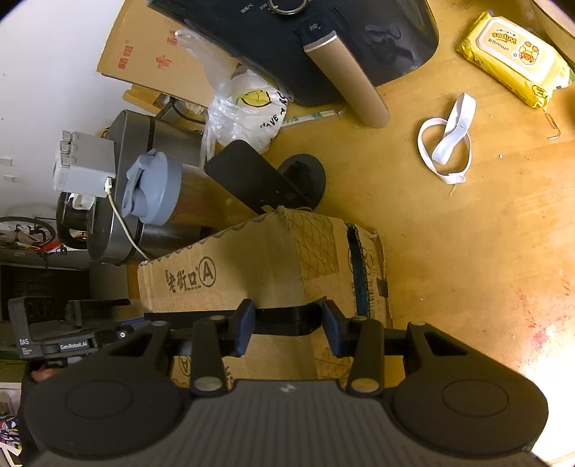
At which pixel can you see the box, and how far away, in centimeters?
(252, 266), 14.4 centimeters

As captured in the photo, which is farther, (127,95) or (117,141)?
(127,95)

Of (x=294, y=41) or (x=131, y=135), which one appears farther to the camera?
(x=131, y=135)

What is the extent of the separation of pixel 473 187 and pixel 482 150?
44mm

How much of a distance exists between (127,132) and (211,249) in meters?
0.293

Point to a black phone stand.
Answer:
(259, 180)

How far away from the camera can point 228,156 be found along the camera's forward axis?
0.842ft

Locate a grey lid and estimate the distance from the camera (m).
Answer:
(155, 187), 0.259 m

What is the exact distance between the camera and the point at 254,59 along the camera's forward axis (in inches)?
9.14

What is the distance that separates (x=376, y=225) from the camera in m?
0.291

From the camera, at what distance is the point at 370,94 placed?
9.06 inches

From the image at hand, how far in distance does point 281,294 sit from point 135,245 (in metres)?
0.306

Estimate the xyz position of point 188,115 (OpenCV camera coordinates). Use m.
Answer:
(-0.219, -0.271, 0.494)

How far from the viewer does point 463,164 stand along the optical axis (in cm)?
22.8

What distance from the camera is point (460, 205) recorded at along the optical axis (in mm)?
231

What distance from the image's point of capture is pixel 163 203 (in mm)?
266

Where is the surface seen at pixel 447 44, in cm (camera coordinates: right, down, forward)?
(20.5, -25.6, 22.7)

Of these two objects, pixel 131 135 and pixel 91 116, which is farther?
pixel 91 116

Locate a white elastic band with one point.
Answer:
[447, 144]

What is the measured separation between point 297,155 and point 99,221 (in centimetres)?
33.3

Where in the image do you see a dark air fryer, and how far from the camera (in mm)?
(322, 33), 177 mm

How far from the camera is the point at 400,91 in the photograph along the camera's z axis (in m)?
0.275
